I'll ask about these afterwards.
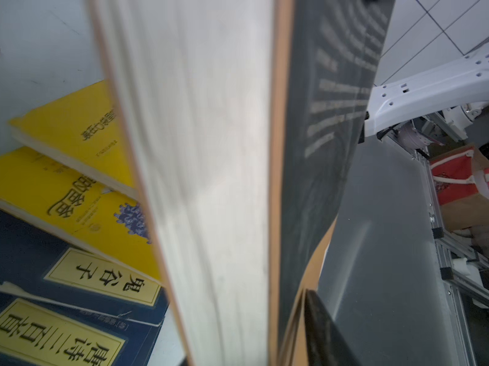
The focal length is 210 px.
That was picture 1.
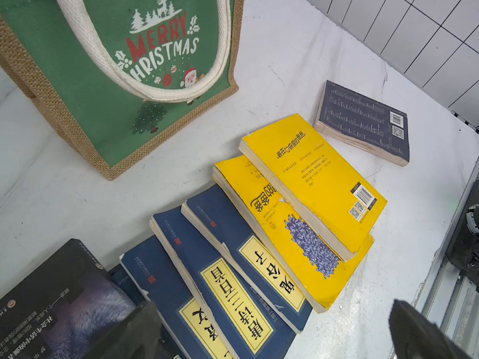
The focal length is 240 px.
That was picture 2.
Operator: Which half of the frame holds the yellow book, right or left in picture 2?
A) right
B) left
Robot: A
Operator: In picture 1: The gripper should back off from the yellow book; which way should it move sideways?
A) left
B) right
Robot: B
